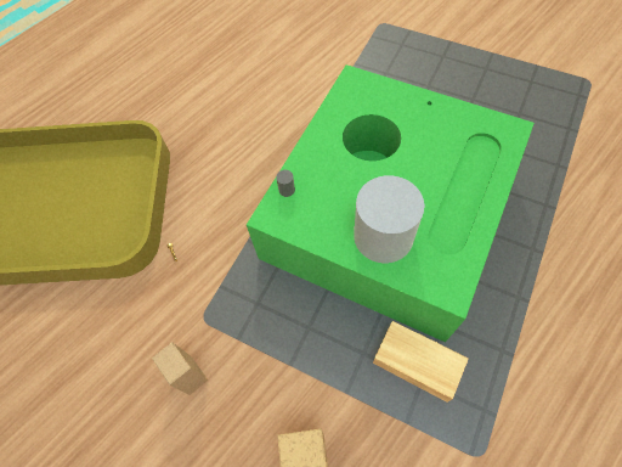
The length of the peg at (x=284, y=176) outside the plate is 20 mm.
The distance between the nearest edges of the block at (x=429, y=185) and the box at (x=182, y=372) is 107 mm.
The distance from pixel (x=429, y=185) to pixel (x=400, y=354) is 143 mm.
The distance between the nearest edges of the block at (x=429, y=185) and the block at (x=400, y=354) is 8 mm.
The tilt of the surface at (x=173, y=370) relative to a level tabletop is 1°.
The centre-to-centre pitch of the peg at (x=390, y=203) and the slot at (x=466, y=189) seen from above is 83 mm.
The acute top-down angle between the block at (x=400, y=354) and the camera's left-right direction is 29°.
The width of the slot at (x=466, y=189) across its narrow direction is 30 mm.
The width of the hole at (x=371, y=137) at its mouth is 53 mm.
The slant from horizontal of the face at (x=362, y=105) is 0°.
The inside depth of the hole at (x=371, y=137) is 54 mm.
